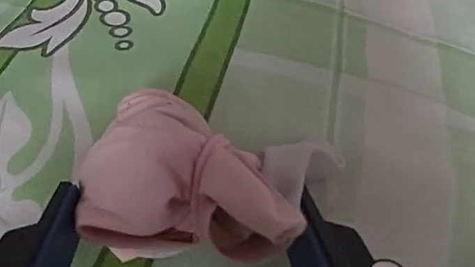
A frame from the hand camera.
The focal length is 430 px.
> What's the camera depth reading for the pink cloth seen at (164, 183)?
10.0 cm or so.
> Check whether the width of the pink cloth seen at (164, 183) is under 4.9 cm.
yep
